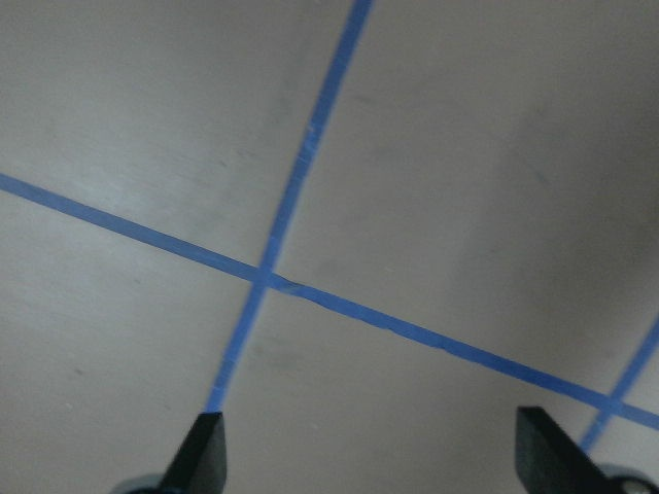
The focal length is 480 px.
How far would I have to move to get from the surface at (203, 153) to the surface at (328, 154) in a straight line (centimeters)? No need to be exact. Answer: 7 cm
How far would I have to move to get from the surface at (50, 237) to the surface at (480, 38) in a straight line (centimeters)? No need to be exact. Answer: 28 cm
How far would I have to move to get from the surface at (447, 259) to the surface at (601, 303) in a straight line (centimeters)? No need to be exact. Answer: 10 cm
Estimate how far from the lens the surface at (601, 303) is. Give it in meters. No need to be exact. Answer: 0.29 m
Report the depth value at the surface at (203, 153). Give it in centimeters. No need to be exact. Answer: 28 cm
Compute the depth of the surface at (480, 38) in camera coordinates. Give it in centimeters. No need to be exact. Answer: 25 cm
